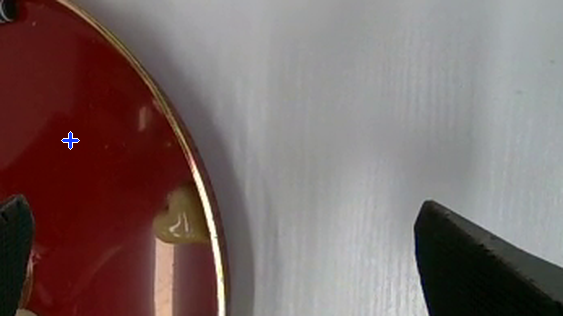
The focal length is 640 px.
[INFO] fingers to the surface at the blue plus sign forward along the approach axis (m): 0.115
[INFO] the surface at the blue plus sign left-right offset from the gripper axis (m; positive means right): -0.077
